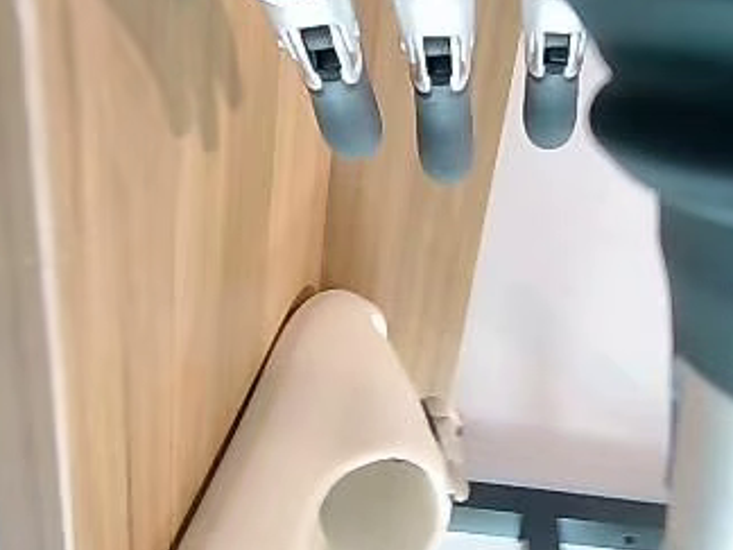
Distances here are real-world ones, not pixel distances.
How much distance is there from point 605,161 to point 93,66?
30.0 centimetres

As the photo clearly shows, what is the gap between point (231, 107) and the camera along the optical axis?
0.156 meters

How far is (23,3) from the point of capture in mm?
76

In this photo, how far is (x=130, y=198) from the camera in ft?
0.359

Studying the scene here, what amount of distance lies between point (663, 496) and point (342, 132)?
398 millimetres

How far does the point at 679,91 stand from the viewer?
5.3 centimetres

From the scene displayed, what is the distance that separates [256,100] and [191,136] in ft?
0.141

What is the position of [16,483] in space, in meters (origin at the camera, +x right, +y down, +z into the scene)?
(-0.050, 0.030, 0.109)

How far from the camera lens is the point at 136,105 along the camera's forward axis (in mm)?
106

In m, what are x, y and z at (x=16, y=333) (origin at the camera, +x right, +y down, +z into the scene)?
(-0.044, 0.007, 0.096)

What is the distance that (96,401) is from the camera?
0.366 feet

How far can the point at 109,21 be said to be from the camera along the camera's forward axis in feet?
0.304

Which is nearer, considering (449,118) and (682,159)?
(682,159)

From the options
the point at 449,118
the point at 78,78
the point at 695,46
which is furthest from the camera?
the point at 449,118

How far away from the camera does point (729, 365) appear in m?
0.065

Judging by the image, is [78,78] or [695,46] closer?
[695,46]

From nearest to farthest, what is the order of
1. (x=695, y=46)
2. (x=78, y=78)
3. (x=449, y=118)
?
1. (x=695, y=46)
2. (x=78, y=78)
3. (x=449, y=118)

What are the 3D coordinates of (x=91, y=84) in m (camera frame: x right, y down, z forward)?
(-0.034, -0.024, 0.092)

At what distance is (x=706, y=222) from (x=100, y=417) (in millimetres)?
95

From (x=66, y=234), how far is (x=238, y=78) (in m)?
0.074

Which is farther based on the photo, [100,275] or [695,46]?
[100,275]

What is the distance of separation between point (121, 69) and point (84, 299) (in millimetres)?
32

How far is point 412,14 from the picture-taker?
11.8 centimetres
